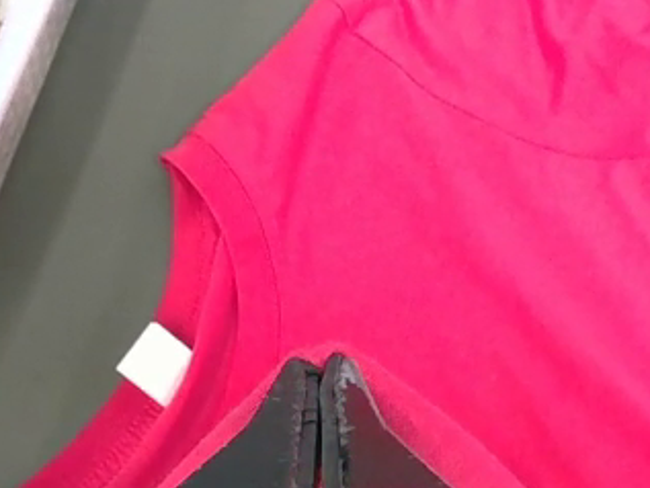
Estimate how far from the lens pixel (470, 31) is. Give it in inches. Just the number.
Answer:
15.9
Depth of pixel (509, 390) from the viewer, in inches? Just the number.
Answer:
13.7
how far is pixel (509, 390) from pixel (322, 181) in real life
Give it in inches. Just the number.
Answer:
5.0
Pixel (501, 68) is how far from the camera, in inches? Just the number.
Answer:
15.6
What's the camera's distance to pixel (185, 378), in inches? Just the number.
Answer:
13.2
Range to pixel (5, 361), in inches? Just the number.
Answer:
13.7
Compute the depth of pixel (540, 411) in camera coordinates. Give it in inches. Just the number.
Answer:
13.6
From this vantage point, how far off is pixel (322, 181), in inches? Just the number.
Answer:
14.8
